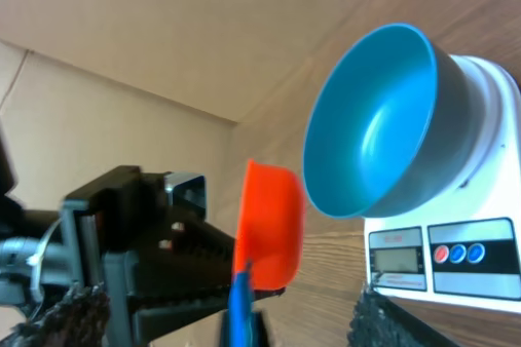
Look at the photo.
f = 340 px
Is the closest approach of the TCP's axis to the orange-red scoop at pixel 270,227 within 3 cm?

Yep

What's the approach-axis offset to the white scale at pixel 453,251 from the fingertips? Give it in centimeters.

Close to 14.6 cm.

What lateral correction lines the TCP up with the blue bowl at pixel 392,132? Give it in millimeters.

About 156 mm to the right, I think.

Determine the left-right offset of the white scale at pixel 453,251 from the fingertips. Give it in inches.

Looks like 6.8 in to the right.

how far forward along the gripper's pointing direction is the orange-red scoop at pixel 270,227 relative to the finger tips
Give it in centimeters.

It's 4.6 cm.

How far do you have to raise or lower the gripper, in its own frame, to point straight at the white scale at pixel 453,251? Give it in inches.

Move the gripper 3.4 in down.

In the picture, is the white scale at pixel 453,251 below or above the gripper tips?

The white scale at pixel 453,251 appears above the gripper tips in the picture.

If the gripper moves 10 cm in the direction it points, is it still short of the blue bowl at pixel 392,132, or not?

Yep

